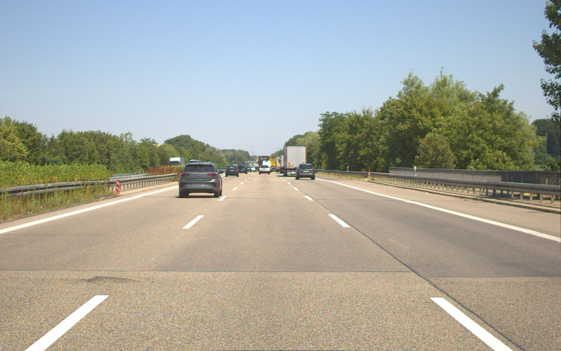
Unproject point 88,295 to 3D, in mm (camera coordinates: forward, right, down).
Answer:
(11551, -2193, 1416)

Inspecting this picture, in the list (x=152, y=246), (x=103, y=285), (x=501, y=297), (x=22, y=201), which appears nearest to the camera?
(x=501, y=297)

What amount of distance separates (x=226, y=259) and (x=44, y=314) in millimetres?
6142

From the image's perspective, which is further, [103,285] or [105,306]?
[103,285]

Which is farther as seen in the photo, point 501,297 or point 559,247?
point 559,247

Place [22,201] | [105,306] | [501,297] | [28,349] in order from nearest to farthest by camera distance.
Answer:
[28,349] < [105,306] < [501,297] < [22,201]

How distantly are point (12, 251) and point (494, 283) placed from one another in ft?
27.9

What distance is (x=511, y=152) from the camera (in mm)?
74885

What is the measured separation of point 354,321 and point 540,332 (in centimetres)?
178

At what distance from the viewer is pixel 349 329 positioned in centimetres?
930

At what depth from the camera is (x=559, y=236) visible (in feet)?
69.4

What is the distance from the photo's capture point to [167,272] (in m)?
14.0

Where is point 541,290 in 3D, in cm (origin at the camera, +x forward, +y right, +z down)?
(1238, 325, 145)

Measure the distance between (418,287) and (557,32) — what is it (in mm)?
28908

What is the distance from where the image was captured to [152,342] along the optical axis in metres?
8.63

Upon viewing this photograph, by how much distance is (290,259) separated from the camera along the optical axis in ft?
52.6

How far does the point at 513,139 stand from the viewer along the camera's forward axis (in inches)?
3024

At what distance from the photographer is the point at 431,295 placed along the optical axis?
38.6 ft

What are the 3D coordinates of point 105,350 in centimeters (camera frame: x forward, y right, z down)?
(825, -142, 146)

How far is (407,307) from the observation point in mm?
10773

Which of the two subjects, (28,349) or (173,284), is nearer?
(28,349)

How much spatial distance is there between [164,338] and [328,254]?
328 inches

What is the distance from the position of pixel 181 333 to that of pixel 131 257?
738 centimetres
